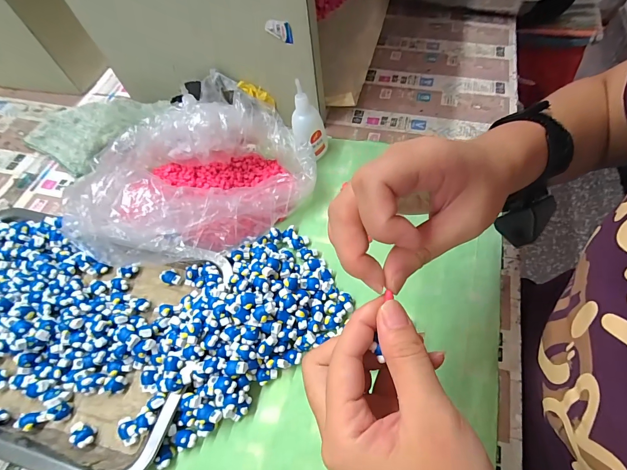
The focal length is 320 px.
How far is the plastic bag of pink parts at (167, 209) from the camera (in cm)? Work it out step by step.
Opposite edges: (78, 247), (287, 127)
Physical size ≈ 25.7 cm
Size in pixels = √((287 − 78)² + (247 − 127)²) = 241 px
Depth = focal length × physical size ÷ size in pixels = 320 × 25.7 ÷ 241 = 34.1 cm
